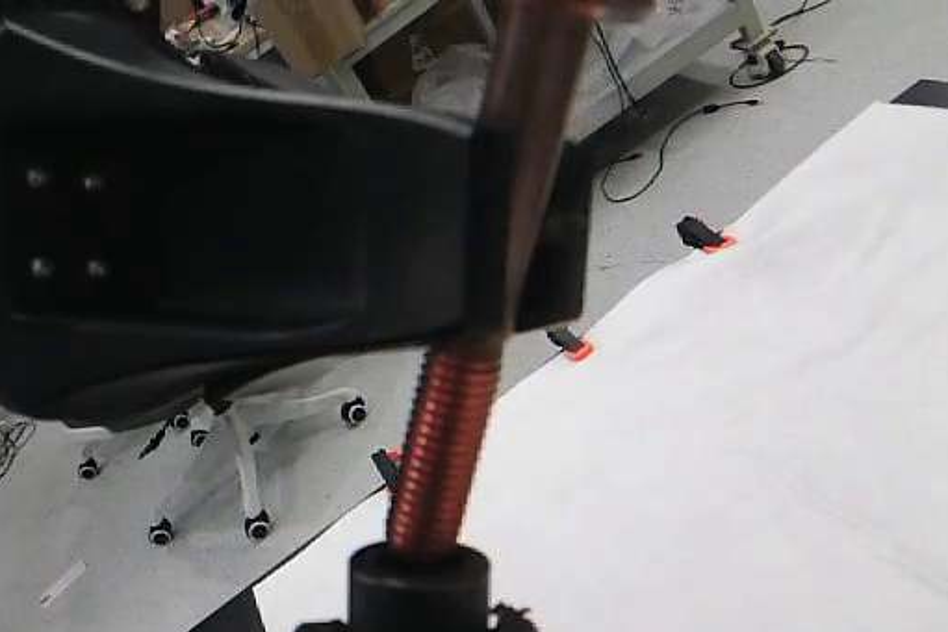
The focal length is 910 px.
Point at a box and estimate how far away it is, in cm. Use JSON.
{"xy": [316, 36], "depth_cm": 217.8}
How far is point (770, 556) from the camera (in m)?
0.47
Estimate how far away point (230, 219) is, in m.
0.10
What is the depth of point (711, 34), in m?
2.48
